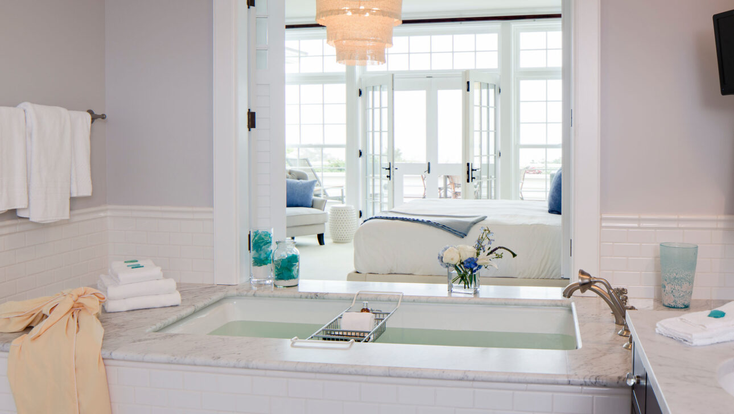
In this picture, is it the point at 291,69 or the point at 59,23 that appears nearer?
the point at 59,23

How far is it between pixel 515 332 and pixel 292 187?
5463mm

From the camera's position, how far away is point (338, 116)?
8.33 metres

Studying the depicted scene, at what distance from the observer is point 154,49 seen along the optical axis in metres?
2.90

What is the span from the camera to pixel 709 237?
8.20 feet

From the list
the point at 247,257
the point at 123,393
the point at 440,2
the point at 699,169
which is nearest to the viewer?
the point at 123,393

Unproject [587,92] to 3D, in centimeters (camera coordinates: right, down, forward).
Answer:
(91, -47, 251)

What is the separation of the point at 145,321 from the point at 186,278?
2.19 ft

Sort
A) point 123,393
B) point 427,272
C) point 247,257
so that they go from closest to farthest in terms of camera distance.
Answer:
point 123,393, point 247,257, point 427,272

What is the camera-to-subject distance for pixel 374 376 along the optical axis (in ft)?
5.66

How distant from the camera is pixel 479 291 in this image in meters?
2.64

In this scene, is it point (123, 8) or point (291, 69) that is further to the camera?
point (291, 69)

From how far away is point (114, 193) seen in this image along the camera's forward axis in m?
3.00

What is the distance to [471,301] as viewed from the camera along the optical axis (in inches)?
98.1

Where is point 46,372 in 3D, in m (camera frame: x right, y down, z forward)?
(-0.99, 0.51, 1.87)

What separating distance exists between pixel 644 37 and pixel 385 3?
1168 mm

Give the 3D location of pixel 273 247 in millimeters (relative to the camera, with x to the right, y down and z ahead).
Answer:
(-464, 201, 3004)

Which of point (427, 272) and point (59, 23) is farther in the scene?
point (427, 272)

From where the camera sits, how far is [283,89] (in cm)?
302

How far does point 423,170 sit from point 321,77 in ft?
6.25

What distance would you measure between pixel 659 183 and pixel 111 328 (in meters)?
2.22

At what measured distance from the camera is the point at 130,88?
9.61 ft

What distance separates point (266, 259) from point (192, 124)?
2.41 ft
